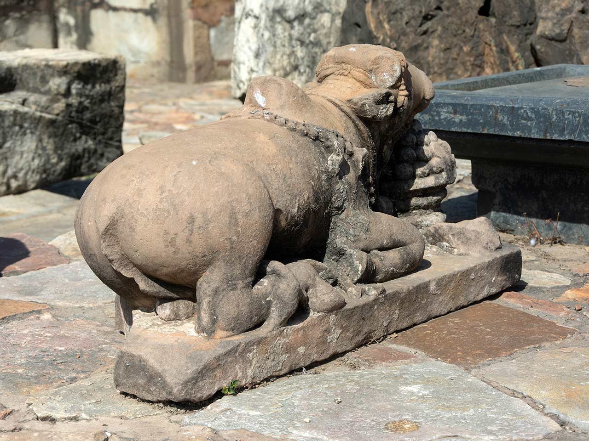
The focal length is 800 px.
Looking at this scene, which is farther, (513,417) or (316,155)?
(316,155)

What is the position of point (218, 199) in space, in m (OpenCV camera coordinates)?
(-0.25, -0.07, 2.64)

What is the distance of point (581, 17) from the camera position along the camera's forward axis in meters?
6.69

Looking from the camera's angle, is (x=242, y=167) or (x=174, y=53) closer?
(x=242, y=167)

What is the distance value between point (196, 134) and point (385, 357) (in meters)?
1.09

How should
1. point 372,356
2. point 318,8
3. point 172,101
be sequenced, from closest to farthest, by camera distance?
point 372,356
point 318,8
point 172,101

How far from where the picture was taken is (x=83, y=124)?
20.8ft

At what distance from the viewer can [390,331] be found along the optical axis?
3217 millimetres

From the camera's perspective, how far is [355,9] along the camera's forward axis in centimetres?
728

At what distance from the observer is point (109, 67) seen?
6.39m

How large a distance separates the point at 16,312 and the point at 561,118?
273 centimetres

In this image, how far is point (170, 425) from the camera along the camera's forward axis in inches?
97.3

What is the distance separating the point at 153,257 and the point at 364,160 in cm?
104

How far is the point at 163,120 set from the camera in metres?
9.10

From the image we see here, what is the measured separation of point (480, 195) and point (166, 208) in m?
2.75

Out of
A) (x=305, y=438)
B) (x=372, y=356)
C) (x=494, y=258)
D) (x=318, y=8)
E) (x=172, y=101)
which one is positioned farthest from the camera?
(x=172, y=101)

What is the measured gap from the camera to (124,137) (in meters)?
8.21

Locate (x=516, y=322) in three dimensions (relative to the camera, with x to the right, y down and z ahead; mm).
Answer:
(929, 427, 3363)

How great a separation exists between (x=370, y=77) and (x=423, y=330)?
43.0 inches

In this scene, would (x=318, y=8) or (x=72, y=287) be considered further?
(x=318, y=8)

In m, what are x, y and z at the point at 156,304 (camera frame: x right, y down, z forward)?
(-0.49, 0.30, 2.87)

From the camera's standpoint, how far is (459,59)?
276 inches

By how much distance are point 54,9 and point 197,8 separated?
87.3 inches
